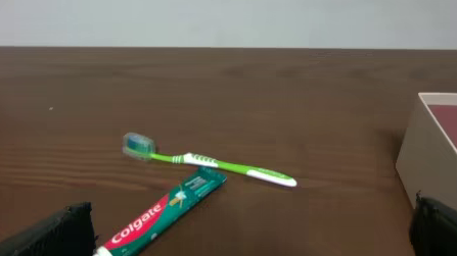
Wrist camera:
Give the lateral move that would center the gripper on the toothbrush @ (137, 144). Give it in millimetres. left 116
Would a move to the left bring the gripper in line with the toothpaste @ (124, 246)? Return a boolean. True
Project the fingertip-to-toothbrush @ (137, 144) vector onto the approach axis: how long is it? Give it in millimetres. 227
What forward distance along the approach axis separates the fingertips from the toothpaste @ (124, 246)? Give it in millimetres. 106
